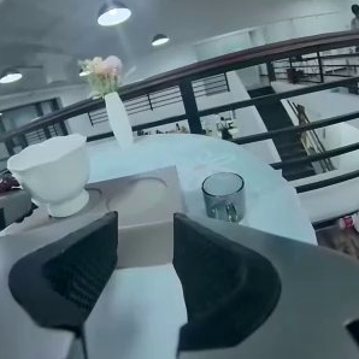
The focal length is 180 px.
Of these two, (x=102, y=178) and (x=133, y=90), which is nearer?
(x=102, y=178)

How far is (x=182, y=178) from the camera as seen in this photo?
37.0 centimetres

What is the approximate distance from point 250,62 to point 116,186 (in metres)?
0.741

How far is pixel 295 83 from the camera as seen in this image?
389.6 centimetres

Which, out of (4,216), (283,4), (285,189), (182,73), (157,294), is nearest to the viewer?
(4,216)

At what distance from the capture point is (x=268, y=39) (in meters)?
4.282

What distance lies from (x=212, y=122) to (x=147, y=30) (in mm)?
3284

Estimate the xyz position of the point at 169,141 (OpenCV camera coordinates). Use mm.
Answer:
(-32, -123, 588)

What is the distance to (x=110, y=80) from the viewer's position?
525 mm

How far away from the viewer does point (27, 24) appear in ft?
6.190

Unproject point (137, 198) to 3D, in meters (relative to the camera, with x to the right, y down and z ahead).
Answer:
(-0.051, 0.024, 0.223)

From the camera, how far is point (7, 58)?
237.8 centimetres

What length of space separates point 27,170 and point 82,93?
6.631 metres

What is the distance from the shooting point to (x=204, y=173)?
0.366 m

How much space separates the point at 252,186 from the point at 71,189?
10.33 inches

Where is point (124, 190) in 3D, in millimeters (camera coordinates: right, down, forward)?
(-73, 17, 243)

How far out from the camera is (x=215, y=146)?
46.6 centimetres

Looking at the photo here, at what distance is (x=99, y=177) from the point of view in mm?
457

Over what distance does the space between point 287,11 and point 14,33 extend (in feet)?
22.949

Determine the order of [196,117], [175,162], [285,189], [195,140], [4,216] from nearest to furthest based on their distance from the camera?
[4,216]
[285,189]
[175,162]
[195,140]
[196,117]

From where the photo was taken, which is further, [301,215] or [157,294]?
[301,215]

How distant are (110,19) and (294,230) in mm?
2867

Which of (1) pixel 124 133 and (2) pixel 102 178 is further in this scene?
(1) pixel 124 133
